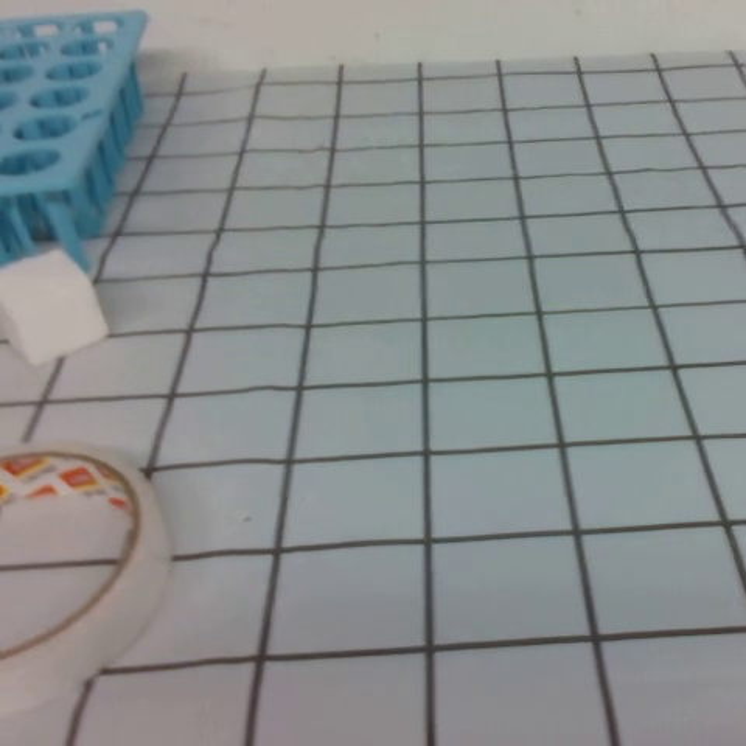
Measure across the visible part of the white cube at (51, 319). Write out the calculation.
True size: about 3.7 cm
Edges: (27, 258), (65, 354)
Size in pixels = sqrt((65 - 27)^2 + (354 - 258)^2) = 103 px
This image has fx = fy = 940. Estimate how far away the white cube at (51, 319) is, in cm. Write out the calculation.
Distance = focal length * true size / size in pixels = 940 * 3.7 / 103 = 33.8 cm
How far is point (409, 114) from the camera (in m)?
0.490
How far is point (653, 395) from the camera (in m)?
0.333
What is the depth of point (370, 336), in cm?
35.8
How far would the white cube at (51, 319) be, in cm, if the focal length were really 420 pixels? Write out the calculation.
Distance = focal length * true size / size in pixels = 420 * 3.7 / 103 = 15.1 cm
